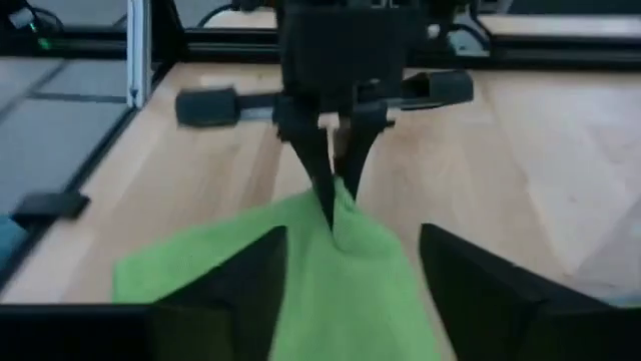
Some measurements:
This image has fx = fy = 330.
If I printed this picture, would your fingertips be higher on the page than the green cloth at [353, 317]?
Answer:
yes
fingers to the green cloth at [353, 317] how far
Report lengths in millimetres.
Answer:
132 mm
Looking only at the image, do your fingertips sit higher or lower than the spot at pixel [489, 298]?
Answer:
higher
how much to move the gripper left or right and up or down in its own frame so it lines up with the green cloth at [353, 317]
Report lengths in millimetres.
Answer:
11 mm right and 107 mm down
